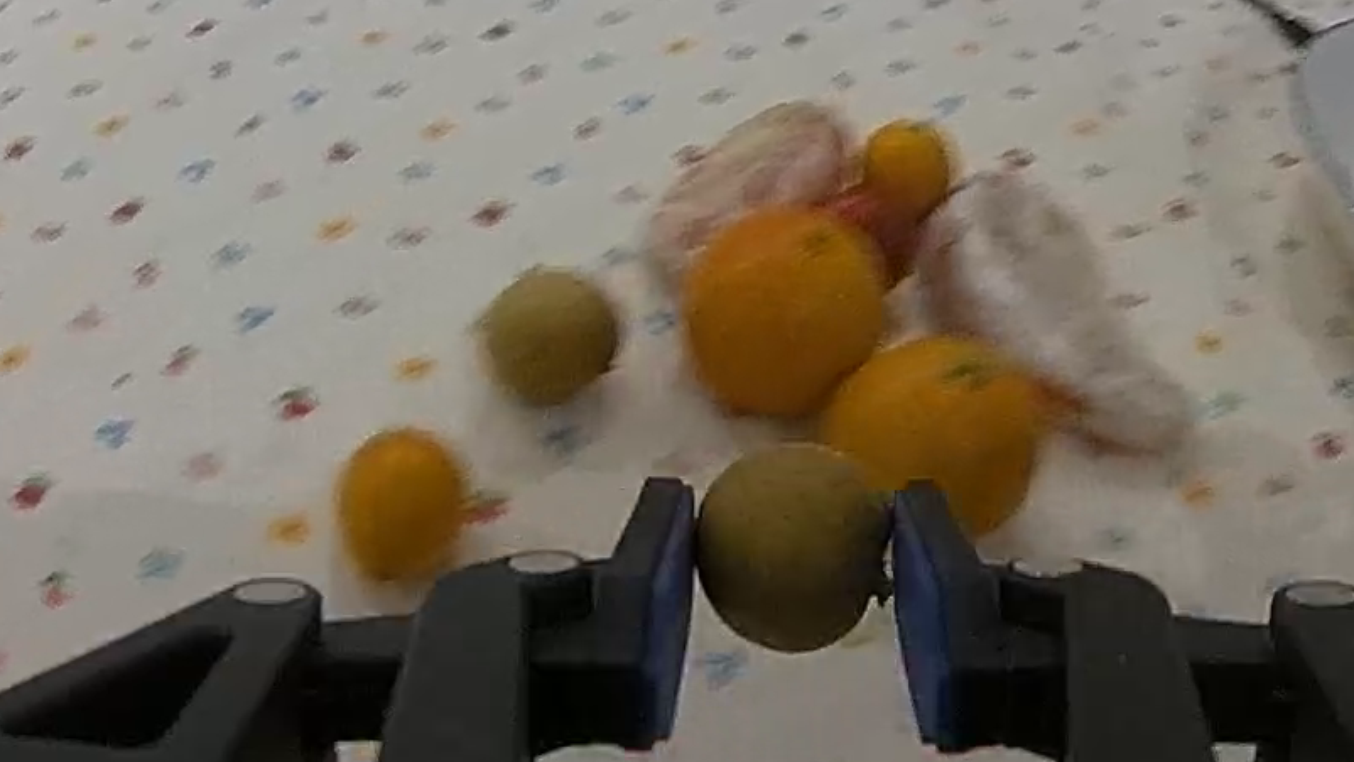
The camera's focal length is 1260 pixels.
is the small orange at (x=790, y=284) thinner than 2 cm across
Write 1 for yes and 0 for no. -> 0
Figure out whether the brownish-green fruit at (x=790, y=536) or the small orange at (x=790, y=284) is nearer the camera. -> brownish-green fruit
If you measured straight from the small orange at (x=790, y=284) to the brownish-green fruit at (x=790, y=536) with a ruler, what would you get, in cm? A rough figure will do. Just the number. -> 10
